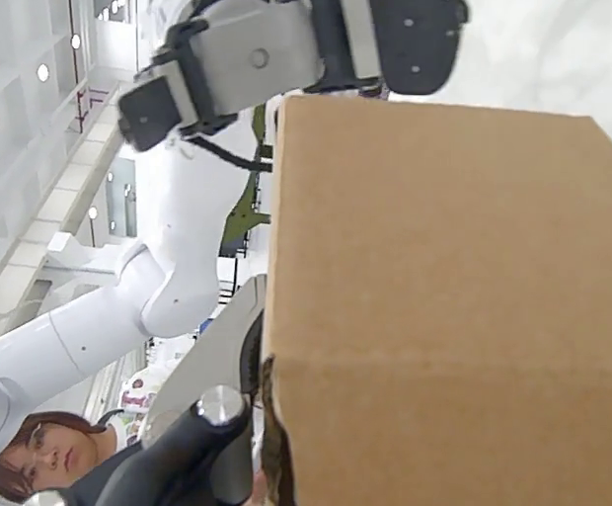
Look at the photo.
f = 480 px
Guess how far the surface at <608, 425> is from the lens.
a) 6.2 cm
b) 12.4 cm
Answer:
a) 6.2 cm
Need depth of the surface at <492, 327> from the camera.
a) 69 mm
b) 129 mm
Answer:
a) 69 mm
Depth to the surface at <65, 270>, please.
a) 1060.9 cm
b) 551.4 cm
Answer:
b) 551.4 cm
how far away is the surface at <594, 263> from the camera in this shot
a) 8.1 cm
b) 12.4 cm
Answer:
a) 8.1 cm
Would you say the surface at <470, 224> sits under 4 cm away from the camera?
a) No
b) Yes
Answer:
a) No
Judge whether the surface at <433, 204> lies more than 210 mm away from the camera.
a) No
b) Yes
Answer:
a) No
